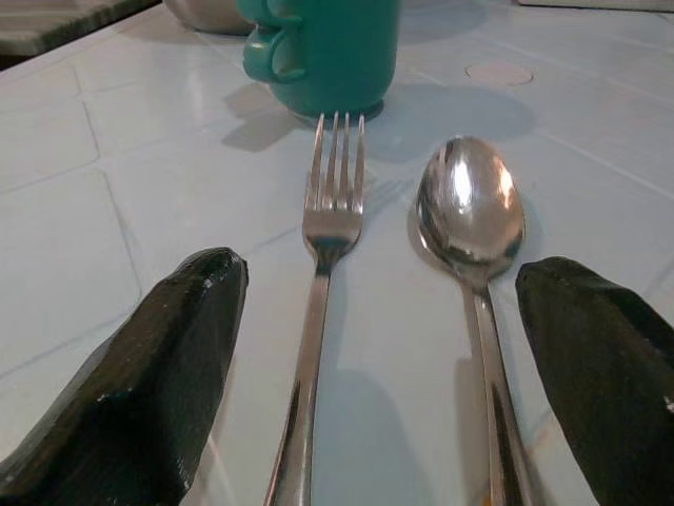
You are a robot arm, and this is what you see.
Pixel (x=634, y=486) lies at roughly 6 centimetres from the camera.
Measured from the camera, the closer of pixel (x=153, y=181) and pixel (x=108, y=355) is pixel (x=108, y=355).
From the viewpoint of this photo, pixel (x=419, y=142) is 23 centimetres away.
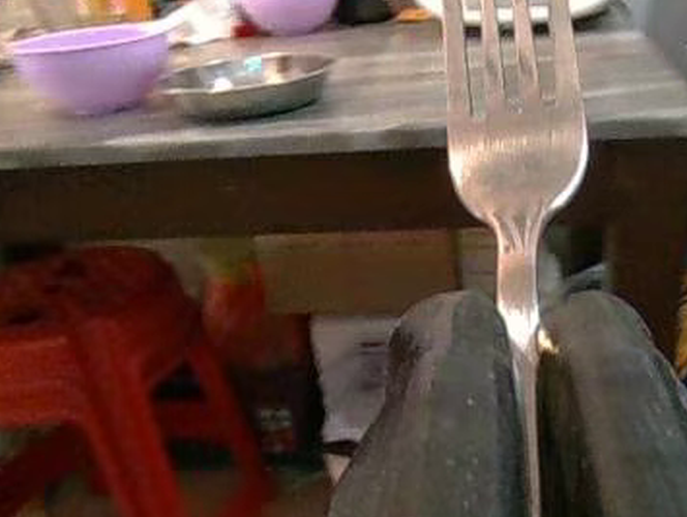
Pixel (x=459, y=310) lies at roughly 9 centimetres from the camera.
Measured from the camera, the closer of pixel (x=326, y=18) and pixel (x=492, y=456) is pixel (x=492, y=456).
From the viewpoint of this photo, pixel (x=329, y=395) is 112 centimetres away.
